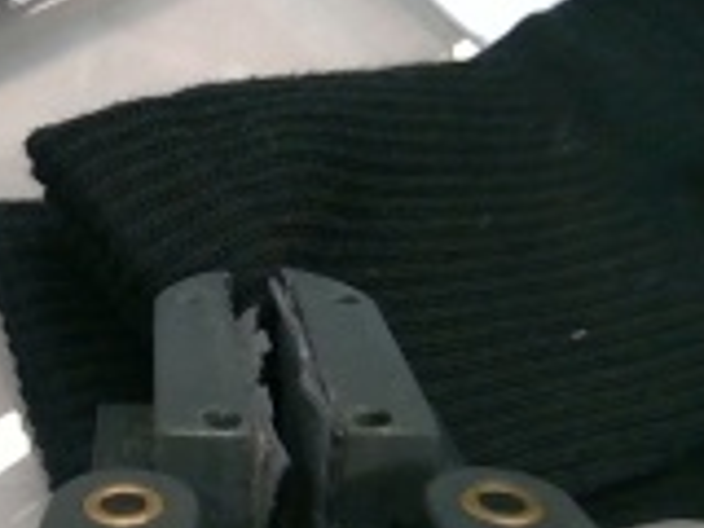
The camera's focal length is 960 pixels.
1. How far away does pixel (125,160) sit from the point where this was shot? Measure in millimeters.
114 millimeters
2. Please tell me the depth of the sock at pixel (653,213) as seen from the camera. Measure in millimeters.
173 millimeters
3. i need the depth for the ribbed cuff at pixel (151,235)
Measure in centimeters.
10.9 centimeters
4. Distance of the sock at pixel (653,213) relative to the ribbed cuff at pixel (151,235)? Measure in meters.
0.097 meters
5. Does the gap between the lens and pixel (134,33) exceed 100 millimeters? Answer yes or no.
yes
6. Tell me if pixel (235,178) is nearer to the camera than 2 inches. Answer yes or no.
no
